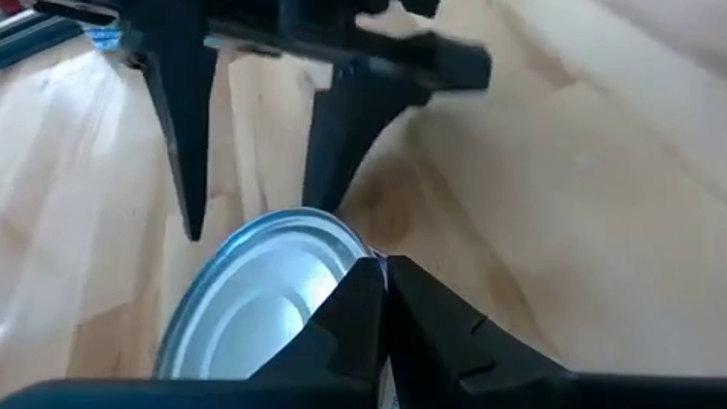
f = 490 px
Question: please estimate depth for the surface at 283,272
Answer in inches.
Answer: approx. 5.5 inches

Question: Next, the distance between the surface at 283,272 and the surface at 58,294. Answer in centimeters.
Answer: approx. 16.7 centimeters

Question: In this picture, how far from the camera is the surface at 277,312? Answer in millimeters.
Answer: approx. 137 millimeters

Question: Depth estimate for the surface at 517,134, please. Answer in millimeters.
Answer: approx. 228 millimeters

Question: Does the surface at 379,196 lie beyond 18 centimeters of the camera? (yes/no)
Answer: yes

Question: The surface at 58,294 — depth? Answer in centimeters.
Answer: approx. 24.1 centimeters

